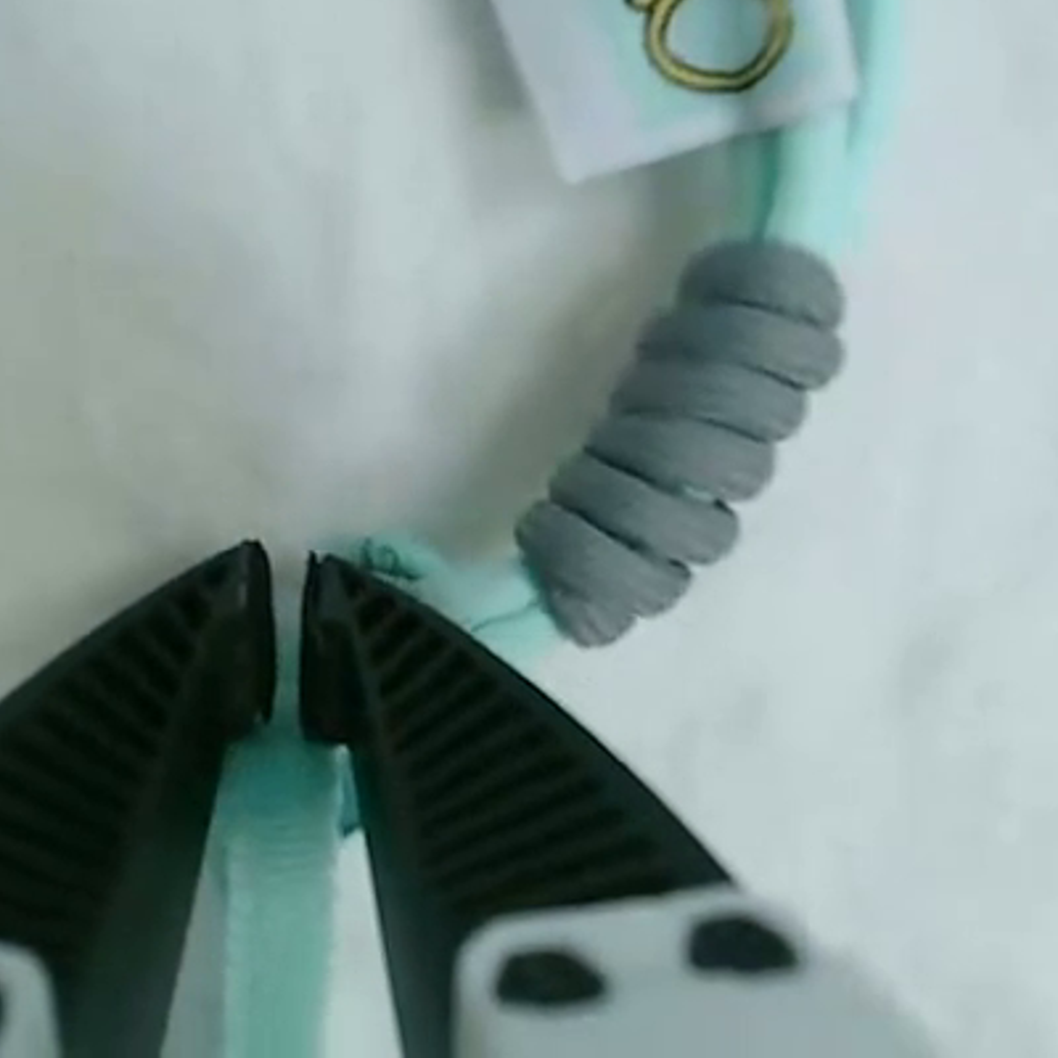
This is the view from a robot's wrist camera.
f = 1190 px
Question: If someone blew on the grey coil from the side facing away from the middle of the photo, which way would it drift in the image, left or right?
(a) right
(b) left
Answer: (b)

Question: Suppose the grey coil gets nudged to the right in the picture; would it end up more centred?
(a) no
(b) yes
Answer: (a)

